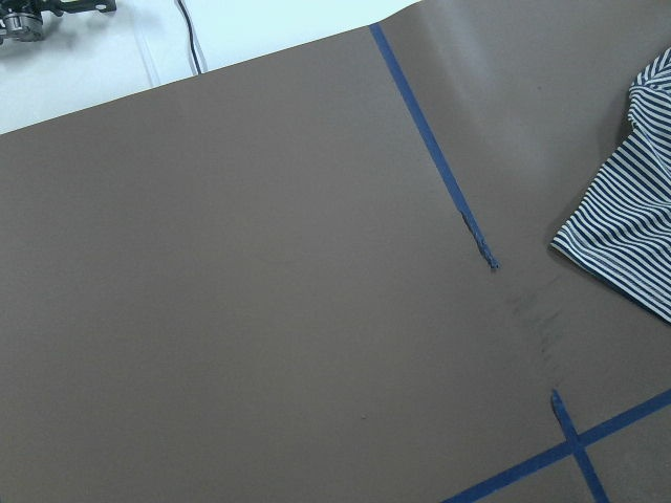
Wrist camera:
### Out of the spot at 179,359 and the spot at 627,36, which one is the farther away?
the spot at 627,36

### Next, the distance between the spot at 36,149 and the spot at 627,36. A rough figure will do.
56 cm

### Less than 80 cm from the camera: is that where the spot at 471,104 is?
yes

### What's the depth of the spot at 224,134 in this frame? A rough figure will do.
42 cm

